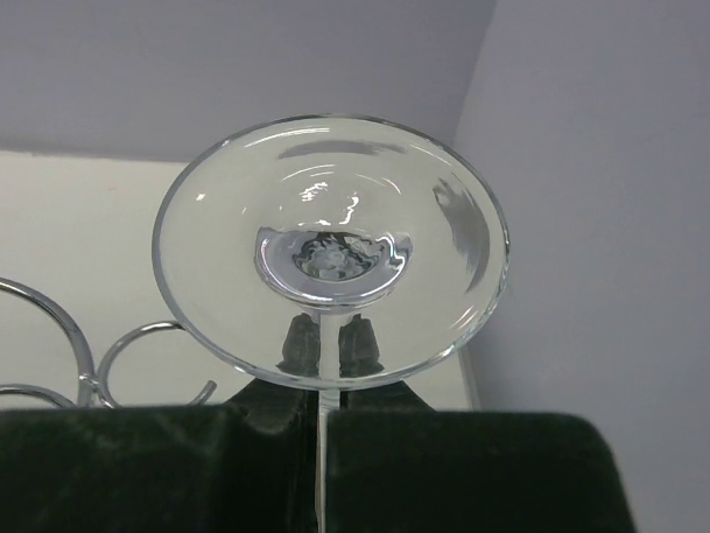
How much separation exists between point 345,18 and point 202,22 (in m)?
0.153

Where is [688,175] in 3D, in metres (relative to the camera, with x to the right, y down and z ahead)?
(0.181, -0.049, 0.245)

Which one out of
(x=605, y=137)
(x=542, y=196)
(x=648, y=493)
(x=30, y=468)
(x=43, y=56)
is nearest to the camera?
(x=30, y=468)

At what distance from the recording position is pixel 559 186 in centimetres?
36.9

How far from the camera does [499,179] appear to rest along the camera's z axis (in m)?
0.479

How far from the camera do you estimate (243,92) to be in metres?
0.546

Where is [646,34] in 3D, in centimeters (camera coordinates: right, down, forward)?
(18.1, -14.4, 28.1)

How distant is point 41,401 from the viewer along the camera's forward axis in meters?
0.382

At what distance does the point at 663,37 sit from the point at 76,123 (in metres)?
0.616

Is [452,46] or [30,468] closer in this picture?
[30,468]

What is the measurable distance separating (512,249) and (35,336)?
457mm

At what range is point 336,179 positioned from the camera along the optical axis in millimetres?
109

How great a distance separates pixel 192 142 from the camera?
597 mm

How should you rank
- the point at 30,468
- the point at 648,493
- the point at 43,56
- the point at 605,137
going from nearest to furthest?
the point at 30,468 → the point at 648,493 → the point at 605,137 → the point at 43,56

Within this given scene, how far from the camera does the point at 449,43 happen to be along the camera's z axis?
1.663ft

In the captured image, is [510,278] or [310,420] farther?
[510,278]

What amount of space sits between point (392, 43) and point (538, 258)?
28.9 centimetres

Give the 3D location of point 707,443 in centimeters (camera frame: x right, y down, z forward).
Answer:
(17.5, 8.8, 22.5)

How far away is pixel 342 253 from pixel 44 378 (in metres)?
0.408

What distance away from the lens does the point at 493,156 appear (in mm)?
494

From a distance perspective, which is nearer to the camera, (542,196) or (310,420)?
(310,420)

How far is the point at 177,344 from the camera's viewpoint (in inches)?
16.99

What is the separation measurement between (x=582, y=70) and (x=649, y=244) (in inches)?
6.14
